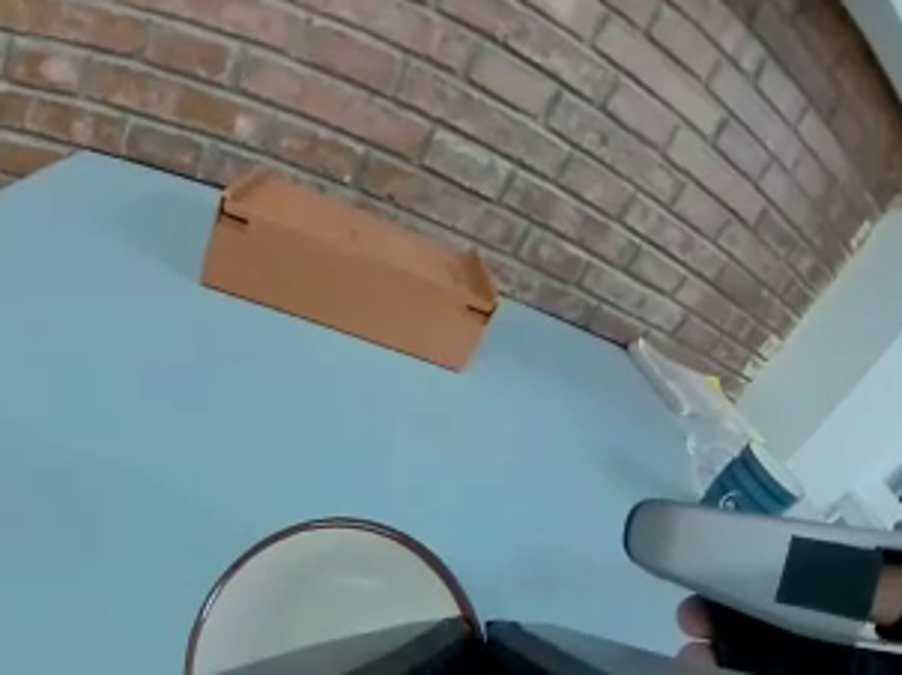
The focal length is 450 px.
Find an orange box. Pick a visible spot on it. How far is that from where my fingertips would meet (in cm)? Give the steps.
Where the fingertips would meet: pixel (494, 612), depth ~ 11.0 cm
Orange box: pixel (350, 273), depth ~ 34.4 cm
Forward = object depth - fingertip depth = 34.4 - 11.0 = 23.4 cm
Right of the fingertips ~ -9.7 cm
Down from the fingertips ~ -15.8 cm
Distance = sqrt(forward**2 + right**2 + down**2) = sqrt(23.4**2 + (-9.7)**2 + (-15.8)**2) = 29.9 cm
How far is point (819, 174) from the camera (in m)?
0.61
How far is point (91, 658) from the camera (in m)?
0.13
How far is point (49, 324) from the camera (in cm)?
22.7
